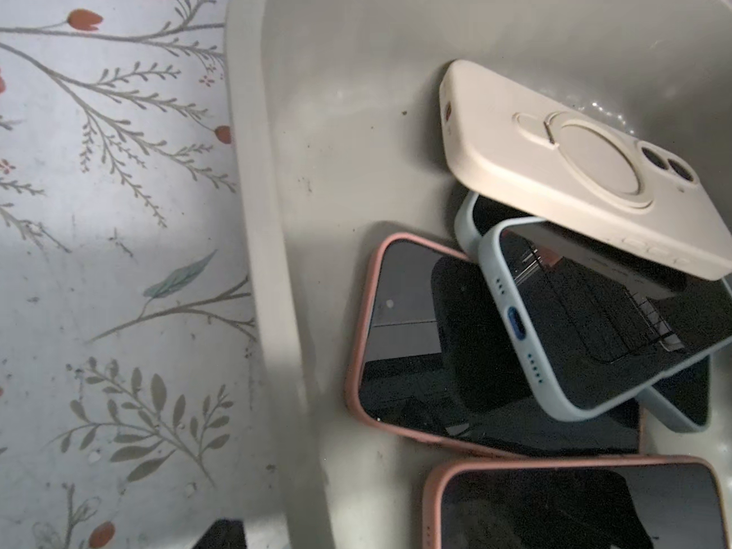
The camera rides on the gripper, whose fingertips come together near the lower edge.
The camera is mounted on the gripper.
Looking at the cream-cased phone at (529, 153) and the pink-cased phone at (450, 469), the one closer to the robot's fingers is the pink-cased phone.
